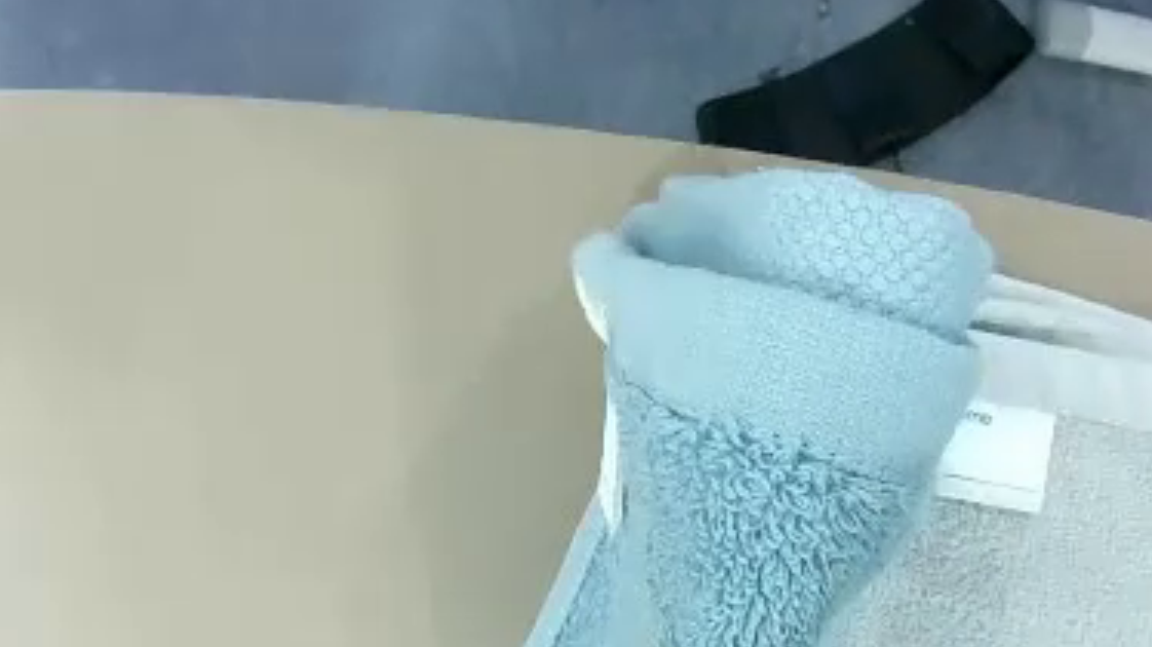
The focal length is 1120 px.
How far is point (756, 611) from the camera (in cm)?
13.1
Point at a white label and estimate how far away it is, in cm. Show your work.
Pixel: (996, 460)
Opposite edges: (987, 502), (1006, 408)
Apparent span = √((1006 - 987)² + (502 - 408)²) = 96 px
Real span ≈ 2.4 cm
Distance from the camera = focal length · real span / apparent span = 1120 · 2.4 / 96 = 28.0 cm
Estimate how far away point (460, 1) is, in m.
1.154
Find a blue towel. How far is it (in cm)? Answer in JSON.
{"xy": [783, 309], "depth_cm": 13.3}
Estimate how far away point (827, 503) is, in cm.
13.1
